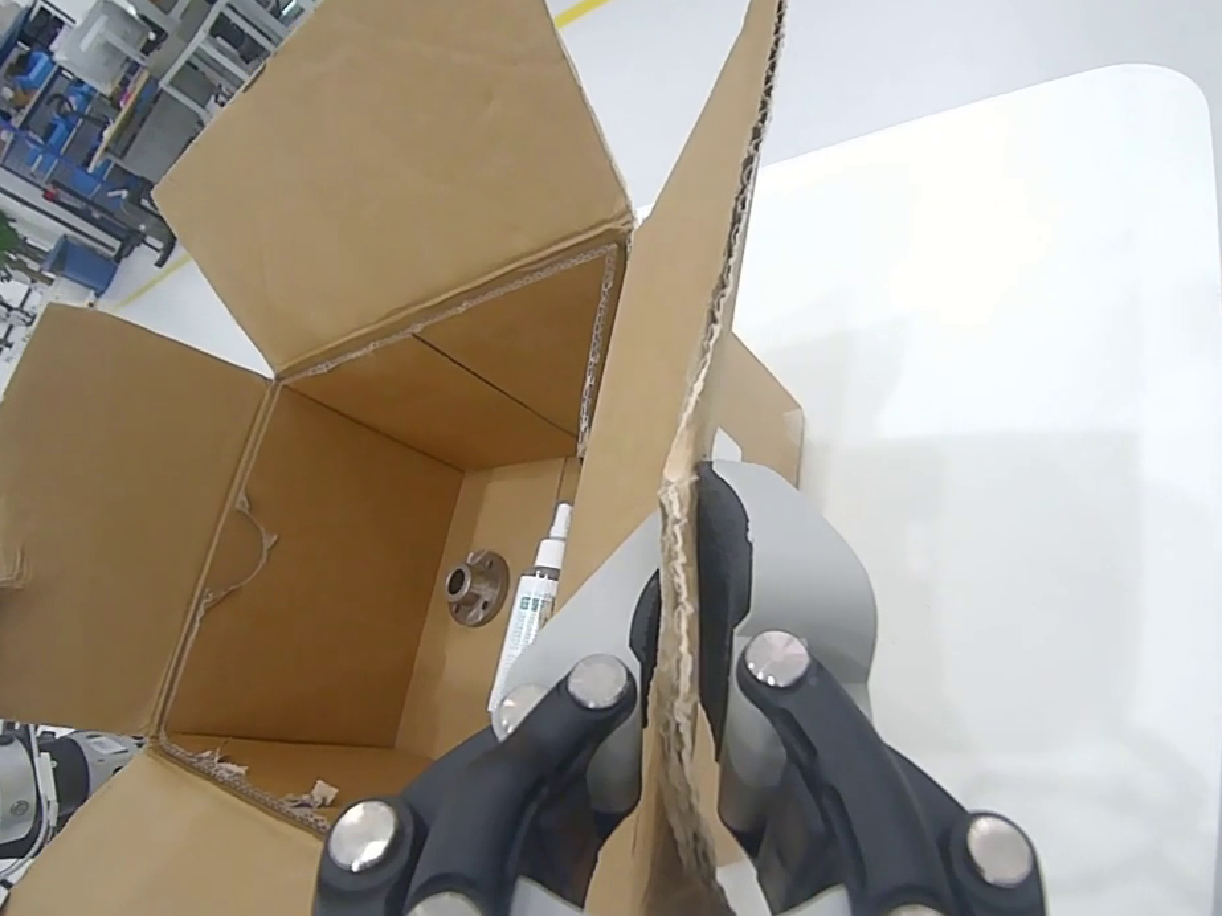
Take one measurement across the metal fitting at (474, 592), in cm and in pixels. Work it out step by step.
True size: about 5.8 cm
Endpoints: (451, 616), (505, 561)
Apparent size = sqrt((505 - 451)^2 + (616 - 561)^2) = 77 px
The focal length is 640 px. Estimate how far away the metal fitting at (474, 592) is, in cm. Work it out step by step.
Distance = focal length * true size / apparent size = 640 * 5.8 / 77 = 48.2 cm
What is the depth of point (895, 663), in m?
0.29
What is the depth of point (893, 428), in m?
0.33
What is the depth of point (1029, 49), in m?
1.09
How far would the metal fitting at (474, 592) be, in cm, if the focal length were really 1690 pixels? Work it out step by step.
Distance = focal length * true size / apparent size = 1690 * 5.8 / 77 = 127.3 cm
